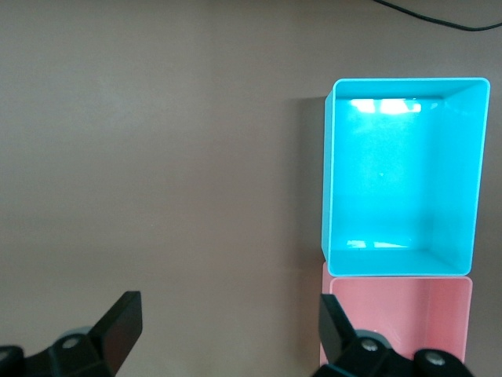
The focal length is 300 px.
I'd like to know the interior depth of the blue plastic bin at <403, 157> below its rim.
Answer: Approximately 0.093 meters.
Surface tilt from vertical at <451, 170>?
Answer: Approximately 4°.
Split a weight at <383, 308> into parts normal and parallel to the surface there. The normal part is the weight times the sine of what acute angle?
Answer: Approximately 90°.
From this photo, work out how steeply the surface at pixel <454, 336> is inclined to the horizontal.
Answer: Approximately 85°.
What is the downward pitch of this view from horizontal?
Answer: Approximately 82°.
